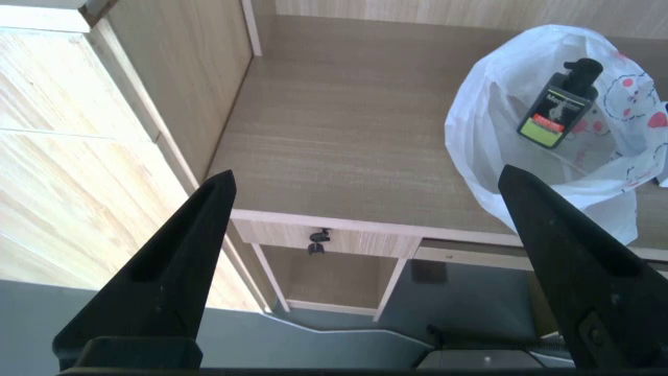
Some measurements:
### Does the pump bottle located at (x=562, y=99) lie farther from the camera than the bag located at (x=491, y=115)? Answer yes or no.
no

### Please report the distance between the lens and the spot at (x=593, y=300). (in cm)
8.5 cm

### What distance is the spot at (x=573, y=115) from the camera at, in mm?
456 mm

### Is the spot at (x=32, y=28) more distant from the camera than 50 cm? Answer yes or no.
no

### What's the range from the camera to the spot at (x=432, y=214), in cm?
44.7 cm

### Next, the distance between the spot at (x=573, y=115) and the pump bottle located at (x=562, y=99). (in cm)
2.8 cm

